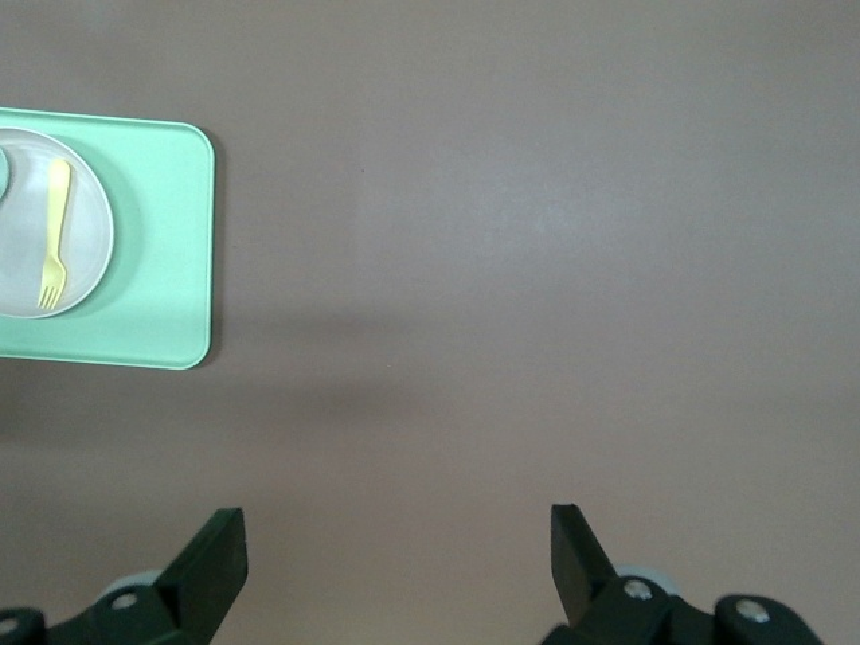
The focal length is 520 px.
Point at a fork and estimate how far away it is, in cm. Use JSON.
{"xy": [58, 171], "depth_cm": 54.9}
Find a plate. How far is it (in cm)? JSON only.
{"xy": [88, 227], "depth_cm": 56.1}
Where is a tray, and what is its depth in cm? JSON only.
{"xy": [144, 316], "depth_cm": 57.5}
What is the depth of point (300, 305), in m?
0.579
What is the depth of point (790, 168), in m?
0.561
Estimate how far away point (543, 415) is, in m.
0.596
